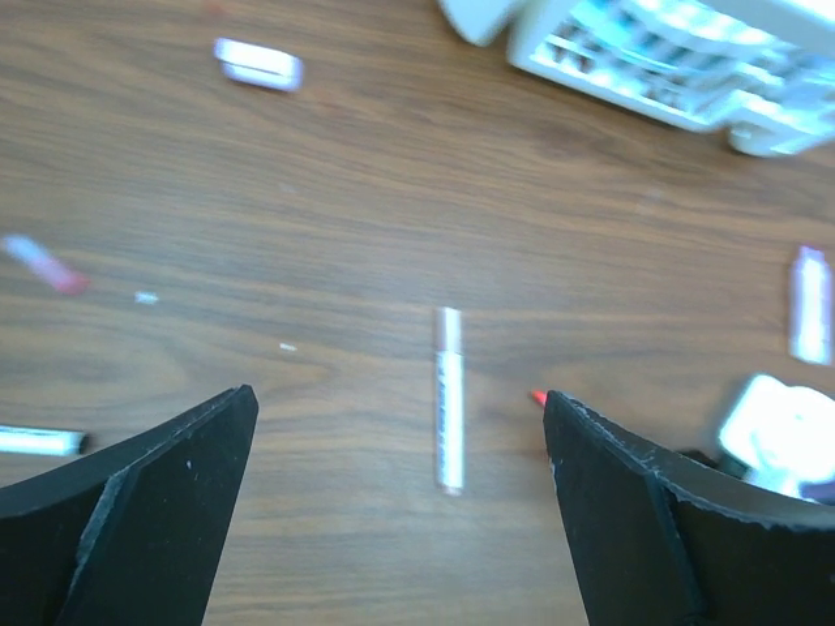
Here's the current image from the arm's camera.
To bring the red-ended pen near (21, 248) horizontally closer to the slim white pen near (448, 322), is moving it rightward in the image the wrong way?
no
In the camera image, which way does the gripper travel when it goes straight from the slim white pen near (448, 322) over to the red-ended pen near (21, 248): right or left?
left
